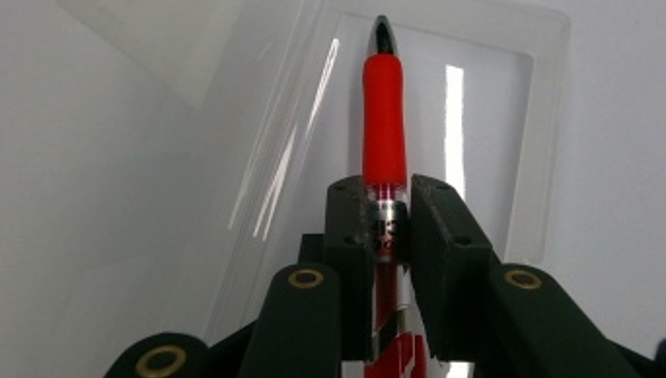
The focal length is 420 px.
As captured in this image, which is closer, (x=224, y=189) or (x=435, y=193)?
(x=435, y=193)

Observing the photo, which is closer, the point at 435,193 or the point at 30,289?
the point at 435,193

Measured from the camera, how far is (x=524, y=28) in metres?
0.14

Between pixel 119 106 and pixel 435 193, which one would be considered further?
pixel 119 106

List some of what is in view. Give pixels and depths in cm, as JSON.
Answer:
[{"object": "red pen", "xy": [384, 115], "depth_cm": 9.8}]

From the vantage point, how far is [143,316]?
12.0 cm

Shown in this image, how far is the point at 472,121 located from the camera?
0.437ft

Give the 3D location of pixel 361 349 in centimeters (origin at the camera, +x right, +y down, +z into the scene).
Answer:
(0.5, 2.9, 7.8)

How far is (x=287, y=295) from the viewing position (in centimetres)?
6.6

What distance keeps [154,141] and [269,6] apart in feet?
0.20

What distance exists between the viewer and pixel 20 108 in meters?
0.14

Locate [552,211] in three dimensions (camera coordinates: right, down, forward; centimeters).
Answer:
(6.6, 0.7, 12.5)

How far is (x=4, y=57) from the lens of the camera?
0.14 m

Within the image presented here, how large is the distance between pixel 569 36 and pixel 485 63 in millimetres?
32

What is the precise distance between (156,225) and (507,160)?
0.11 metres

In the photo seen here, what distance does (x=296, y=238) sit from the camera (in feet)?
0.41

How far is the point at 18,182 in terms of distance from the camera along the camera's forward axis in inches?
5.21

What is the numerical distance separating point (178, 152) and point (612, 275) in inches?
5.32
